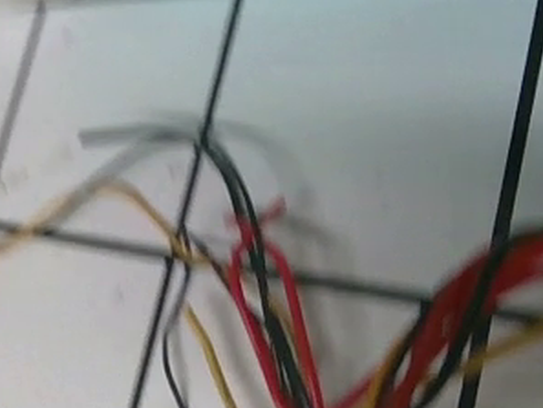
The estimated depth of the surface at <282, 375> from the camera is 201 millimeters.
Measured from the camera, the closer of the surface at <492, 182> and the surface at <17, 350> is the surface at <492, 182>.
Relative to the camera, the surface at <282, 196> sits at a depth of 226 millimeters.
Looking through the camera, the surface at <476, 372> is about 186 millimeters away.
